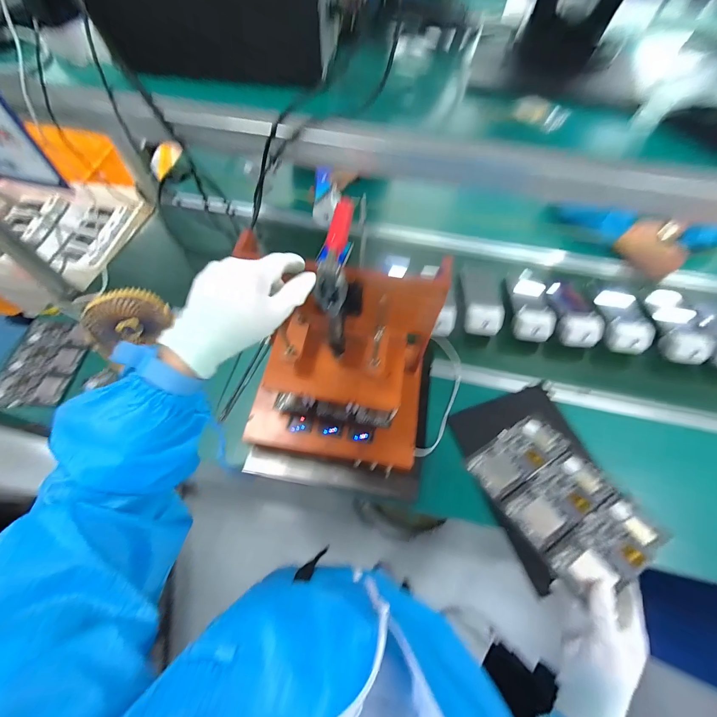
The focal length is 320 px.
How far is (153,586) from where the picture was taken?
307 mm

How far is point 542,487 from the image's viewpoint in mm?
469

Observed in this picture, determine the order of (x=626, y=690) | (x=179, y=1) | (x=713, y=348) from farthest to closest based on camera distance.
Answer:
(x=713, y=348) → (x=179, y=1) → (x=626, y=690)

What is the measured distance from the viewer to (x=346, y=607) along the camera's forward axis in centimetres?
25.4

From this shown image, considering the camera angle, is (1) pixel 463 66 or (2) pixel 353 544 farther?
(2) pixel 353 544

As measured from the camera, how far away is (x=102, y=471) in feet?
0.806

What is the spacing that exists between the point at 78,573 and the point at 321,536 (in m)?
1.302

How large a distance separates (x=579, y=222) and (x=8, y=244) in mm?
1512

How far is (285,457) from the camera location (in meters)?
0.626

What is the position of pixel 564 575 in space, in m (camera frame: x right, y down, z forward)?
(0.258, 0.272, 0.402)

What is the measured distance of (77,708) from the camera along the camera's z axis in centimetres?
16.7

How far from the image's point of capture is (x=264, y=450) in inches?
25.04

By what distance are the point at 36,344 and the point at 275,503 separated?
1003mm

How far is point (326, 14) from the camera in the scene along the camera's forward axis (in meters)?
0.384

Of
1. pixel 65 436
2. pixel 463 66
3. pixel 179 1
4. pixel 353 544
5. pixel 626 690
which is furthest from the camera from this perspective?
pixel 353 544

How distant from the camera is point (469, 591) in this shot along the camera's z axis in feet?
3.679

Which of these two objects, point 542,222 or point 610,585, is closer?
point 610,585

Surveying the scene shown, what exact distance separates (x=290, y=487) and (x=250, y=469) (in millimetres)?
847

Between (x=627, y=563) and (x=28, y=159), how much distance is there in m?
0.960

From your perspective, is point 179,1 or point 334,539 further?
point 334,539

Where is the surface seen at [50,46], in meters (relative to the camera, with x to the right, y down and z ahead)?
(-0.408, -0.413, 0.426)

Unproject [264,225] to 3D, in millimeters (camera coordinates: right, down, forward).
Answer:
(-288, -408, 984)

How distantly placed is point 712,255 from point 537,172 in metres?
0.680
